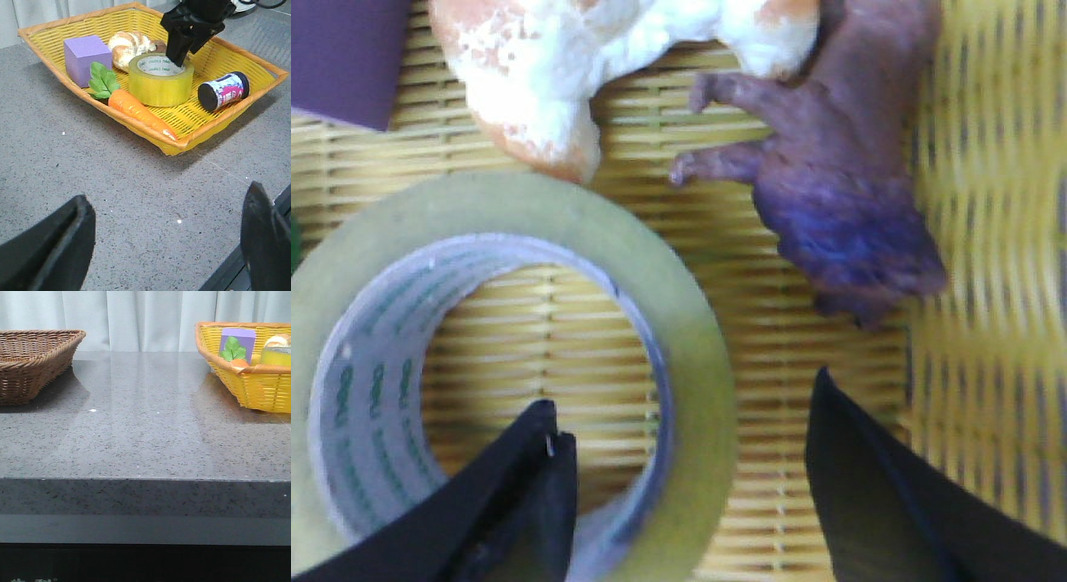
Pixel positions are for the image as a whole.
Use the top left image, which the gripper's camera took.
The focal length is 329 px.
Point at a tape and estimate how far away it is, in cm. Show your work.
Position in the image: (159, 79)
Endpoints: (129, 78), (193, 78)
Apparent size = 193 - 129 = 64 px
True size: about 10.6 cm
Distance = focal length * true size / apparent size = 329 * 10.6 / 64 = 54.5 cm
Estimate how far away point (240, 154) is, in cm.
48.1
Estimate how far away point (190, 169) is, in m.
0.45
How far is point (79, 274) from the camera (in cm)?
9.4
